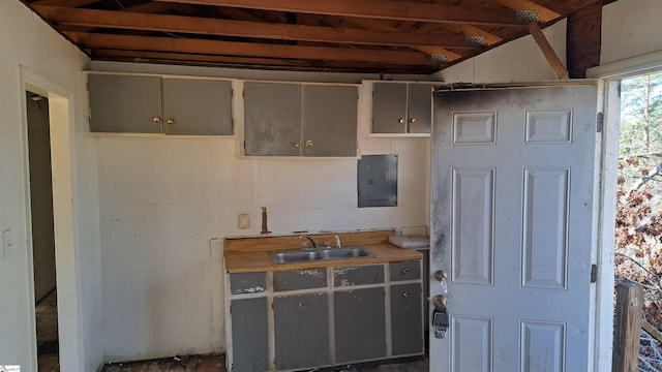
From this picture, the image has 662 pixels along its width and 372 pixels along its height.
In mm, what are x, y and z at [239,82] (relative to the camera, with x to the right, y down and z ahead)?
(-720, -818, 3152)

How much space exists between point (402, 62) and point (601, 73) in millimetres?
1507

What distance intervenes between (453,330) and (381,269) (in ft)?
3.72

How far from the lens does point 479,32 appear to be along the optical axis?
8.49 feet

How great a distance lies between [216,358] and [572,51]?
335 centimetres

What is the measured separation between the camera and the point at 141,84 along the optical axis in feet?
9.75

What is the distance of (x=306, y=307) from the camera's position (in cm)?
306

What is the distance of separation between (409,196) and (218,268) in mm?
1857

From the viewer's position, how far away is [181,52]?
9.43 ft

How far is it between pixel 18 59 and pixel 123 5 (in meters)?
1.02

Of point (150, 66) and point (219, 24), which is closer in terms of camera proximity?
point (219, 24)

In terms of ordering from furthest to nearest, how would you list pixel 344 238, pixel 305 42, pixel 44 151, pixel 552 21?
pixel 44 151 → pixel 344 238 → pixel 305 42 → pixel 552 21

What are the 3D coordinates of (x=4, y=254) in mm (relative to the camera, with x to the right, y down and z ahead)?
(-1369, 289, 1681)

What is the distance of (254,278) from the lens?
2.95m

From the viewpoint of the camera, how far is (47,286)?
459cm

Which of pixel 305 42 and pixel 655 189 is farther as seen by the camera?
pixel 655 189

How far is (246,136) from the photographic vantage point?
315 cm

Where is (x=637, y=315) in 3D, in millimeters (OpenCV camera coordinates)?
(1609, 681, 2102)

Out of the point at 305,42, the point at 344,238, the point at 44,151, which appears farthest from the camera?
the point at 44,151

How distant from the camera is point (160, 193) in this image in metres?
3.31

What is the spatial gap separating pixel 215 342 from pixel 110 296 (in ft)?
3.09

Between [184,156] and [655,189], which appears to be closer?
[184,156]

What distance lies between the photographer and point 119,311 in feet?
10.7
